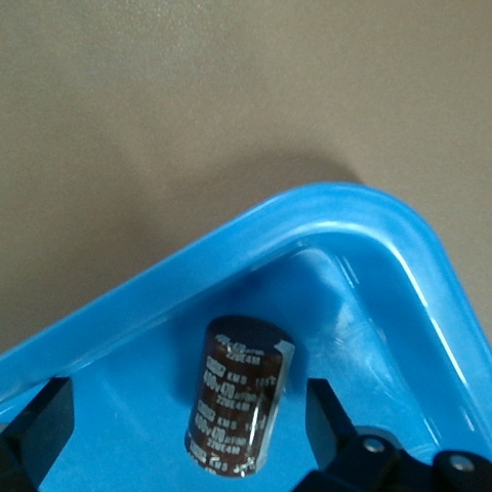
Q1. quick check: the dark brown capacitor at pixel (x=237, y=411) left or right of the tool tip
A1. It's right for the dark brown capacitor at pixel (x=237, y=411).

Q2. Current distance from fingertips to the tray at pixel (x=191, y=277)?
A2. approx 0.073m

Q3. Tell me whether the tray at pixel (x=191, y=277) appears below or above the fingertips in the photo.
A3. In the photo, the tray at pixel (x=191, y=277) is above the fingertips.

